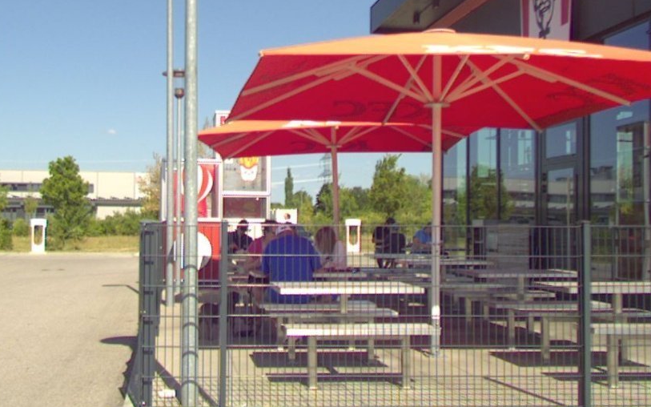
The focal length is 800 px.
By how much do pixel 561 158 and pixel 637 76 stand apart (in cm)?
658

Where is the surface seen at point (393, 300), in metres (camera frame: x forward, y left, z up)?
(14.12, -1.10, -1.61)

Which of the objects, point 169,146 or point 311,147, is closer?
point 169,146

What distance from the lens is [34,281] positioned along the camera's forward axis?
20.1 metres

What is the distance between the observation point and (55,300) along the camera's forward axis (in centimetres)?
1456

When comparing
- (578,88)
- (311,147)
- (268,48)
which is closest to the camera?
(268,48)

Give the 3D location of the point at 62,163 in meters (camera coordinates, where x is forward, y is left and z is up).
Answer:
(46.77, 15.97, 2.32)

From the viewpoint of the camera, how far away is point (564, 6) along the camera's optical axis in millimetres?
13775

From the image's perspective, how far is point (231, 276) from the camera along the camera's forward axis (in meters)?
5.33

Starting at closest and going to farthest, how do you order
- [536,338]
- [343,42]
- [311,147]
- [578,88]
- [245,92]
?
[343,42] < [245,92] < [578,88] < [536,338] < [311,147]

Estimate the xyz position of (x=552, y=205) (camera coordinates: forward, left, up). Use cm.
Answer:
(1473, -382, -3)

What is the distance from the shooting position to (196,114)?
219 inches

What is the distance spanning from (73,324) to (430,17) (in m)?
12.0

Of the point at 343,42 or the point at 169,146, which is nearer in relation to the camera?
the point at 343,42

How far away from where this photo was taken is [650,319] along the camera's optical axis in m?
11.7

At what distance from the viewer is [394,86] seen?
923 centimetres

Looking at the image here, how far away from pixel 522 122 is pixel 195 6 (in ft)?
18.7

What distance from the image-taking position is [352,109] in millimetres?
9678

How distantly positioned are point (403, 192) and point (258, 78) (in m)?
45.3

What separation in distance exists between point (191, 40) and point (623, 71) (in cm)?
430

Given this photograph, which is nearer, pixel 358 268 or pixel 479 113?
pixel 358 268

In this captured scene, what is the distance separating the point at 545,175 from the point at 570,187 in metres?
1.25

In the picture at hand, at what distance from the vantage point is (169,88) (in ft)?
39.6
